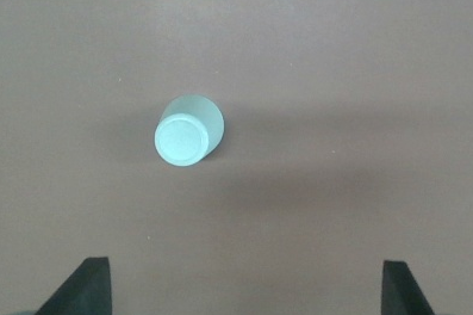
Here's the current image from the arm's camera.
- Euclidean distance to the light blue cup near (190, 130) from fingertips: 32.5 centimeters.
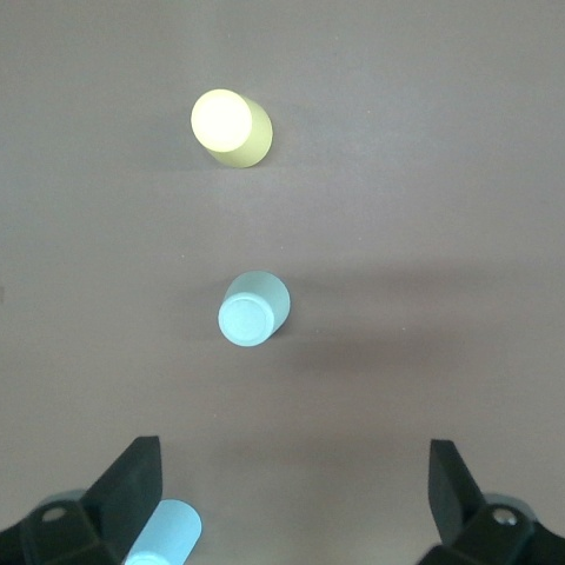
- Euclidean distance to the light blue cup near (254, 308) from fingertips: 29.7 centimeters.
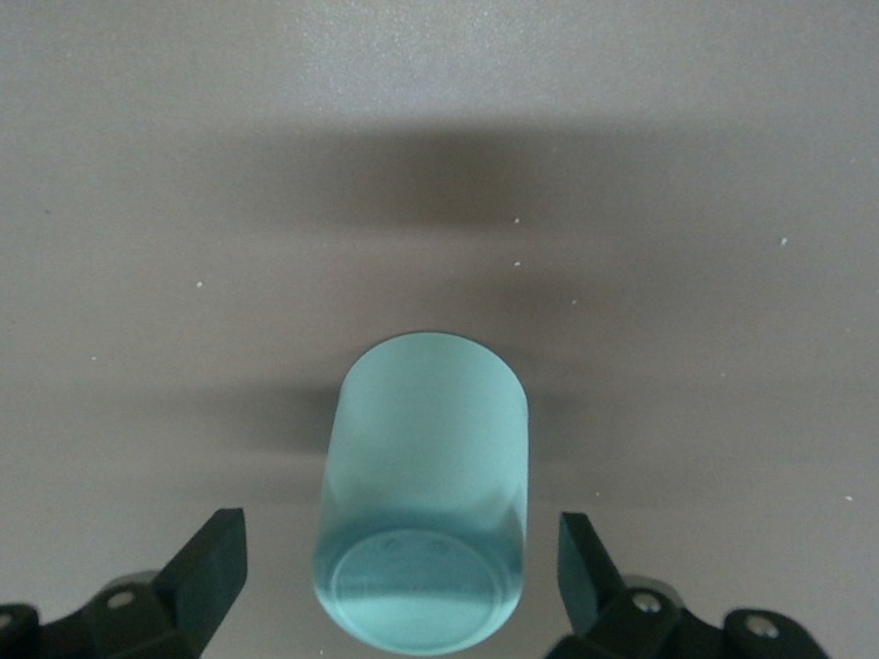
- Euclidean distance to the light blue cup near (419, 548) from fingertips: 3.6 centimeters.
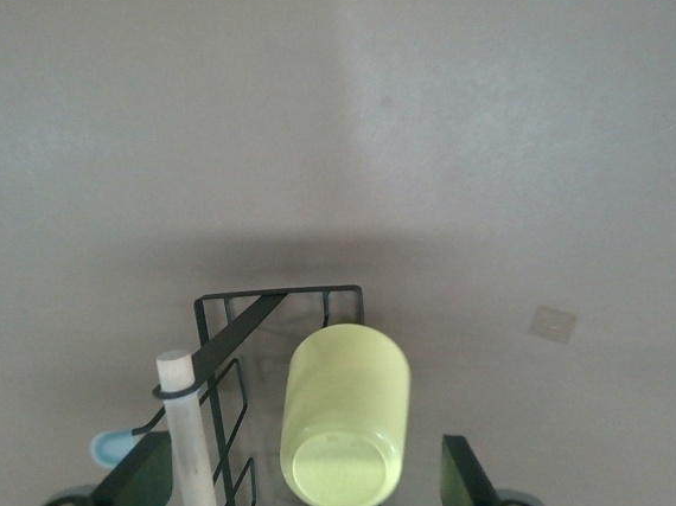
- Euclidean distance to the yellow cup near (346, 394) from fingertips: 4.0 centimeters.
